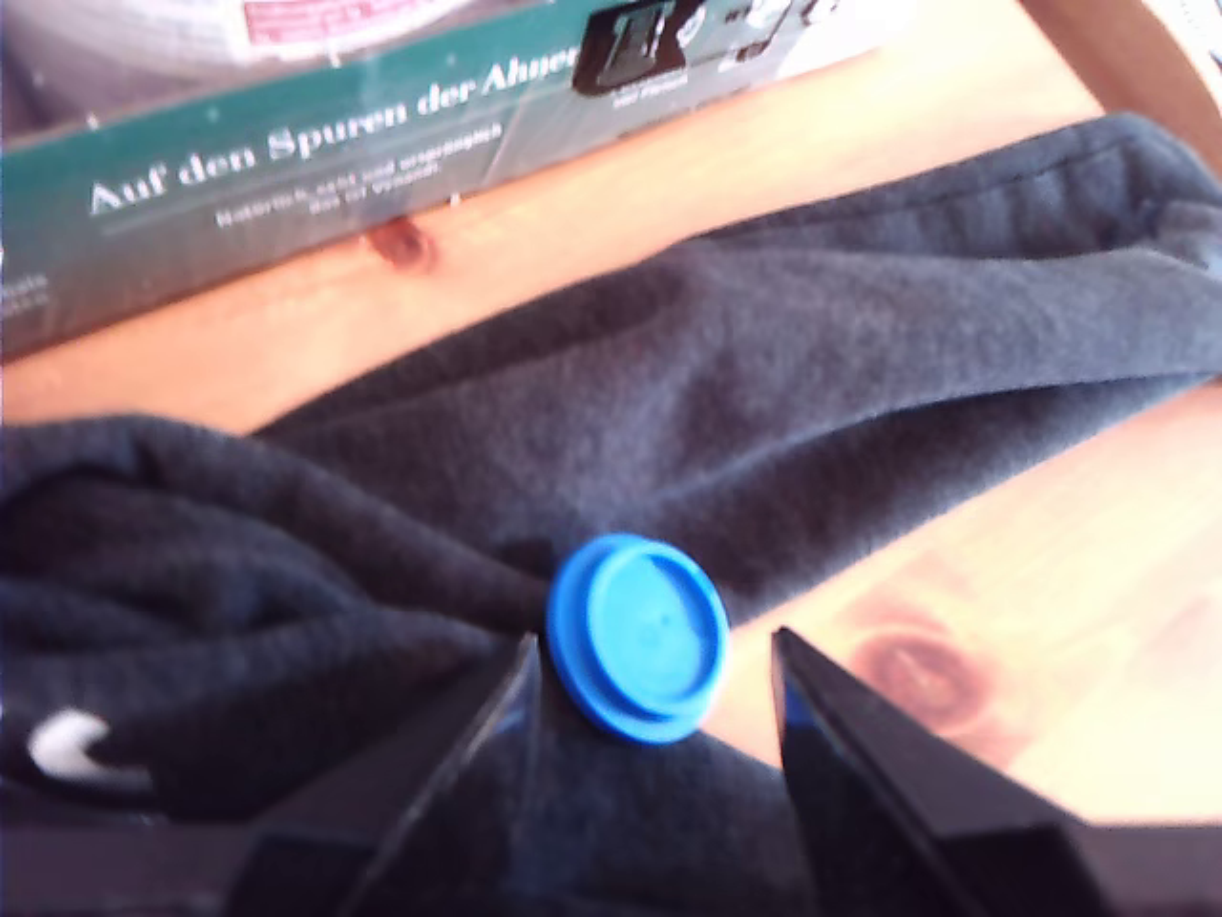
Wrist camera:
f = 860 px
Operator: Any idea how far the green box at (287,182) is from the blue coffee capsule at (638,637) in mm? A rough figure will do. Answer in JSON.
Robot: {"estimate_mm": 99}
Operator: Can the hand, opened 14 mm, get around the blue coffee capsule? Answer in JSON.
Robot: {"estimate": false}
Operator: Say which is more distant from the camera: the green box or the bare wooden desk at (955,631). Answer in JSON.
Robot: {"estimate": "bare wooden desk"}
